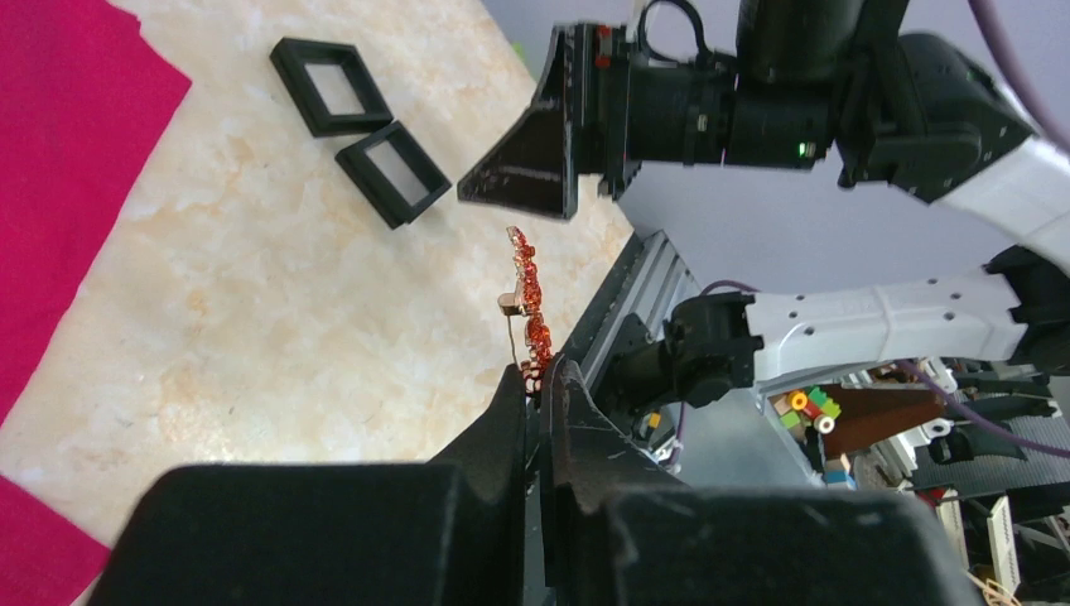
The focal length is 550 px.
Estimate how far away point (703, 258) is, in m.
0.807
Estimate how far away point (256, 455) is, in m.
0.293
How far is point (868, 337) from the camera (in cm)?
43.9
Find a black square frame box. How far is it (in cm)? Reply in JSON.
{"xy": [295, 53], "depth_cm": 39.3}
